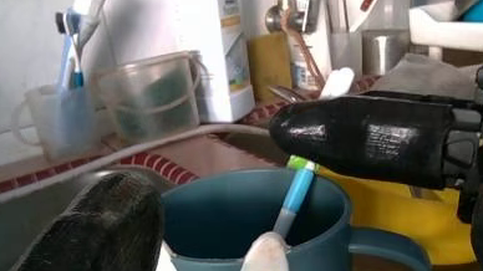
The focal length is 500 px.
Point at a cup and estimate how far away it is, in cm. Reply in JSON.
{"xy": [62, 114], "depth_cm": 54.0}
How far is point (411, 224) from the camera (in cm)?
25.5
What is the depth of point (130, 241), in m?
0.082
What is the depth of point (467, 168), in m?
0.166
